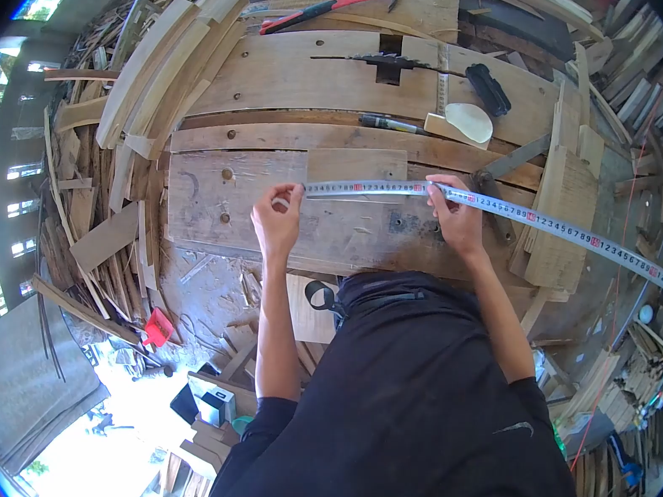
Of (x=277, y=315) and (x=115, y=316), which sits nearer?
(x=277, y=315)

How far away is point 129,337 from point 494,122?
9.226 feet

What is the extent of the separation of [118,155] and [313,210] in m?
1.665

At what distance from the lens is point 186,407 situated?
3.622 feet

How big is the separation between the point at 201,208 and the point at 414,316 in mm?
482

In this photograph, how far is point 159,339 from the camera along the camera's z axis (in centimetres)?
173.8

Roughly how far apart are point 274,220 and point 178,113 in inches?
14.59

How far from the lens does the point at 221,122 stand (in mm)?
480

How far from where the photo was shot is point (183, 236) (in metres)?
0.552

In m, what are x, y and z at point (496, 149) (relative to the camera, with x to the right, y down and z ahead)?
(0.323, -0.198, 0.410)

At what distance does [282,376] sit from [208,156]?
0.464 meters

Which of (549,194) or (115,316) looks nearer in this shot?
(549,194)

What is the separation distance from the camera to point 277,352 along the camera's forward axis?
38.4 cm

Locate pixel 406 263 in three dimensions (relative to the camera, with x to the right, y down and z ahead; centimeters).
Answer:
(14.1, 2.9, 48.0)

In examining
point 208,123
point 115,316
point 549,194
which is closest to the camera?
point 549,194

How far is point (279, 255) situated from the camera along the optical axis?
1.281 feet

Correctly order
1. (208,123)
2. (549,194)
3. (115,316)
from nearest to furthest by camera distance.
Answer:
1. (549,194)
2. (208,123)
3. (115,316)

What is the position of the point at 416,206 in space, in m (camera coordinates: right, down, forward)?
(0.154, -0.077, 0.453)

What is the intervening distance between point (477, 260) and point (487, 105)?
0.997 feet

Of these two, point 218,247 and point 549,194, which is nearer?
point 549,194

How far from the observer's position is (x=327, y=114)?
45.5 centimetres

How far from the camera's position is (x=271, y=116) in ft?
1.567

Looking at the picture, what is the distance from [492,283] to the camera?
34.9 cm
